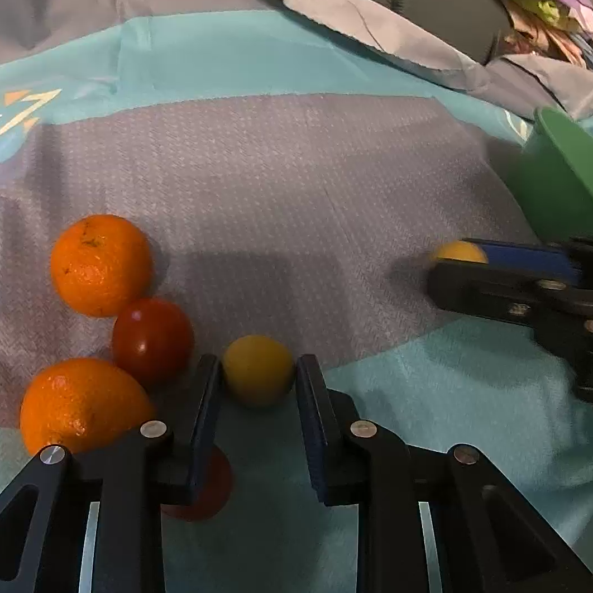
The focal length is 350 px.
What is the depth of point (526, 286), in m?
0.082
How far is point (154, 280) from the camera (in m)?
0.146
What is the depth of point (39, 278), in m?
0.123
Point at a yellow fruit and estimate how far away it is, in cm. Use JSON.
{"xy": [257, 363], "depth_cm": 11.3}
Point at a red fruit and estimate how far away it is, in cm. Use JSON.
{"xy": [152, 345], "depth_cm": 10.9}
